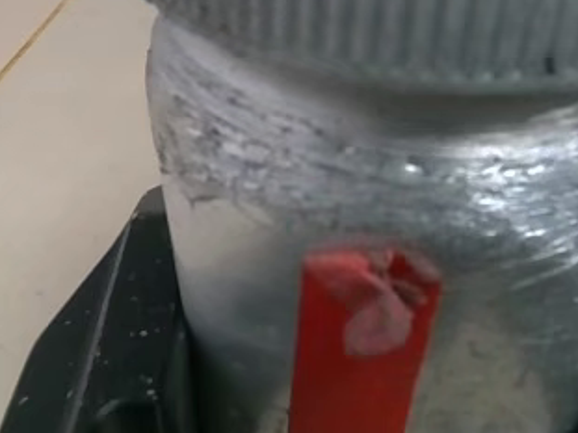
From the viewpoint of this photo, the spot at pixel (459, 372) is 5.8 cm away.
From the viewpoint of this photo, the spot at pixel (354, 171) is 5.3 cm away.
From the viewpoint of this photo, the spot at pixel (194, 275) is 6.2 cm away.
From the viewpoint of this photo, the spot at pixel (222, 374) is 6.5 cm away.
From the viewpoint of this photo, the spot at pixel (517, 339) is 5.8 cm away.
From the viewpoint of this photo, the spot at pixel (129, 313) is 6.7 cm away.
